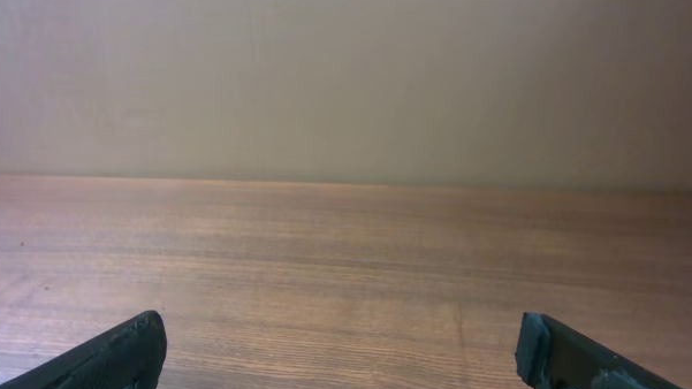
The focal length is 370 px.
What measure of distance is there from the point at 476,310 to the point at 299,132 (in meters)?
0.39

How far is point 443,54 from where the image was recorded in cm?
53.7

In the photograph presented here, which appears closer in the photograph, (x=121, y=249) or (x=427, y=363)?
(x=427, y=363)

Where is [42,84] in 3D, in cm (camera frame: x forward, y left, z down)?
(63.1, 51.7, -18.7)

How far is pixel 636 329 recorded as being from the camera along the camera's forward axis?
0.33 m

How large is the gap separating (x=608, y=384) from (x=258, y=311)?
33.5cm

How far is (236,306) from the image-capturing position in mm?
369

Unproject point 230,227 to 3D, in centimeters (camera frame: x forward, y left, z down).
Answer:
(51.0, 15.7, 4.5)

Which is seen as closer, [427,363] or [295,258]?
[427,363]

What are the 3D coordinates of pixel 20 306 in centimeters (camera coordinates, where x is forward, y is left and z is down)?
(37.6, 33.0, 11.4)

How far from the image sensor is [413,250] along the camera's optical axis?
0.45 m

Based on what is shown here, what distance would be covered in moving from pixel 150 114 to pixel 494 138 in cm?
57.0

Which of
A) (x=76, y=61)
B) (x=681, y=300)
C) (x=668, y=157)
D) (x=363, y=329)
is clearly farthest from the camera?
(x=76, y=61)

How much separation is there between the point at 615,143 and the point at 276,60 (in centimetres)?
53.2

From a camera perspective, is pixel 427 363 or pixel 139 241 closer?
pixel 427 363

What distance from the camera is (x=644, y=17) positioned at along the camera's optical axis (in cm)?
48.8

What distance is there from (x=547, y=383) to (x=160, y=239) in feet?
1.62

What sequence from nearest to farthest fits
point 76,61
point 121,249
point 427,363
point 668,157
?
point 427,363 → point 121,249 → point 668,157 → point 76,61

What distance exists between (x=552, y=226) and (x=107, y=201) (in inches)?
25.98

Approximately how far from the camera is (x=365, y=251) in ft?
1.48

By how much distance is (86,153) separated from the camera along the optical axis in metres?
0.68

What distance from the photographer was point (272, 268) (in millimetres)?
424

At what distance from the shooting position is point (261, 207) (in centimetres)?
56.1
